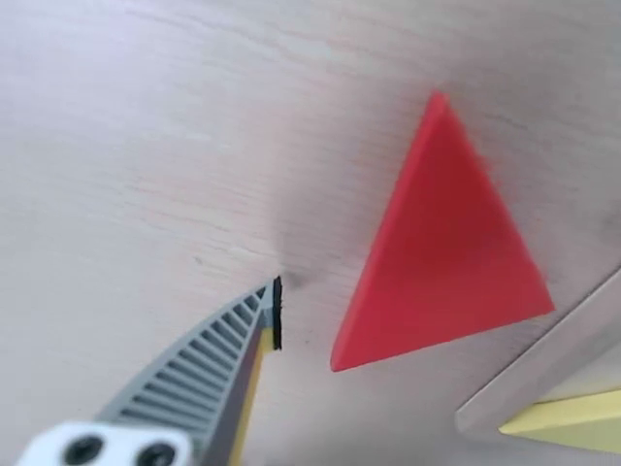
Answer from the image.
* **nearest to cam (pixel 461,385|pixel 348,193):** pixel 348,193
* **nearest to cam (pixel 384,322|pixel 520,236):** pixel 520,236
* **nearest to cam (pixel 69,346|pixel 209,212):** pixel 209,212
* **Euclidean pixel 348,193–pixel 270,130 (centimetres):** 2.4
* **camera range to pixel 270,130 (centimetres):** 9.5
